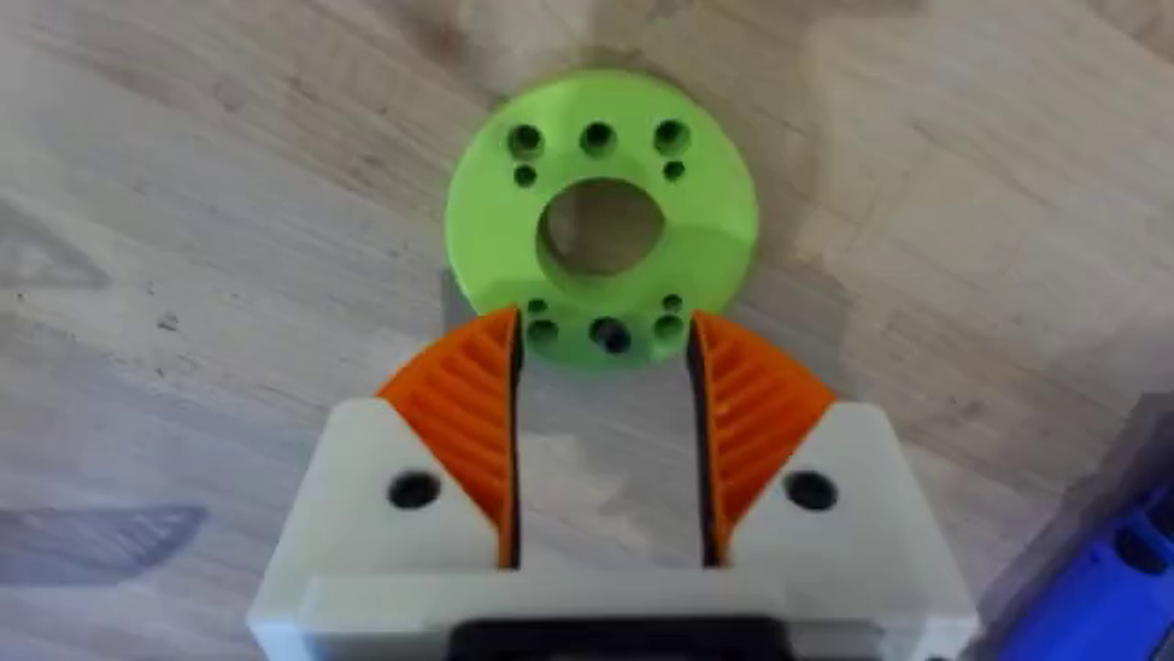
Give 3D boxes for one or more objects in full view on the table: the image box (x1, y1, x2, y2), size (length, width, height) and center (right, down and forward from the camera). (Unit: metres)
green ring-shaped disc: [446, 70, 758, 367]; [0.087, 0.085, 0.020]; [0.004, -0.033, 0.204] m

